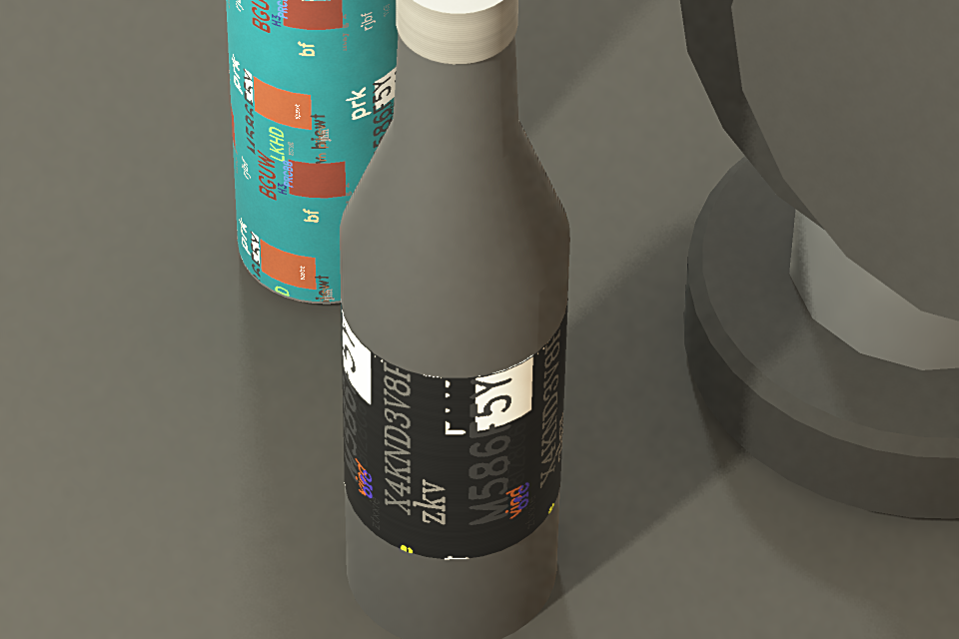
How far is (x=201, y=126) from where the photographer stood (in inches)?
50.38

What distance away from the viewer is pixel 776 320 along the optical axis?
1180 millimetres

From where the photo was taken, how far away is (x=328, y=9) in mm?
1134

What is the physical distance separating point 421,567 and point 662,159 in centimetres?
20.7

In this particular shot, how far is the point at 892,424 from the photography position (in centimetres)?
115.4

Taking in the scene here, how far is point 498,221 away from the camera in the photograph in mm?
1031

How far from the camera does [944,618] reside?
45.37 inches

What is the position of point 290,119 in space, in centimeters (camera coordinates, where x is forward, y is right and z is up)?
(116.8, -5.4, 5.7)

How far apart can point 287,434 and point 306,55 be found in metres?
0.118

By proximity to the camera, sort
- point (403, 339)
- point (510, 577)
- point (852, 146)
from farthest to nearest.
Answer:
1. point (510, 577)
2. point (403, 339)
3. point (852, 146)

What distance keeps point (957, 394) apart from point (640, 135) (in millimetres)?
165

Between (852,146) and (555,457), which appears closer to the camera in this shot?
(852,146)

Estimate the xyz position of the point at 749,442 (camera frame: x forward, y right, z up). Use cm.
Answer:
(118.4, 7.8, -3.6)

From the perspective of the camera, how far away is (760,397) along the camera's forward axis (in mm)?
1166

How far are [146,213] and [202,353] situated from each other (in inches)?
2.40

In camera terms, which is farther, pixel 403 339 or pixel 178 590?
pixel 178 590

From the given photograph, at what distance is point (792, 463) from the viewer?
1174 millimetres

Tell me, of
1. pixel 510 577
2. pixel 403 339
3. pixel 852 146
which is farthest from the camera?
pixel 510 577

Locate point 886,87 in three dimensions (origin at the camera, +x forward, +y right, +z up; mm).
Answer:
(927, 92, 53)

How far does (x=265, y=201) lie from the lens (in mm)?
1200

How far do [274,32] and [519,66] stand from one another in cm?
17.0

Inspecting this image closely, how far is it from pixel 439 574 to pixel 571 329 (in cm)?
13.0
